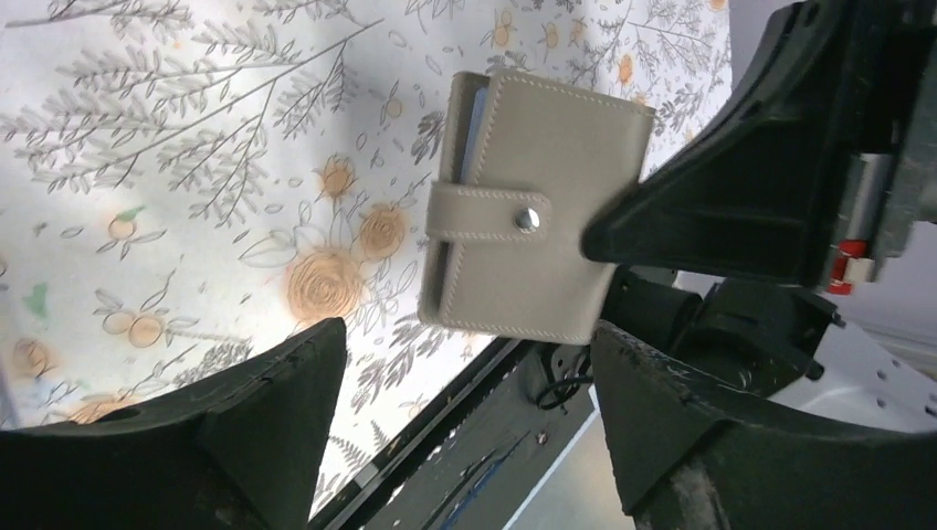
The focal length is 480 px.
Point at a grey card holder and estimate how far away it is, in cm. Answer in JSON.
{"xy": [538, 170], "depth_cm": 18.3}
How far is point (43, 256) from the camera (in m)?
0.164
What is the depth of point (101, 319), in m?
0.179
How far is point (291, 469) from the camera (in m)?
0.105
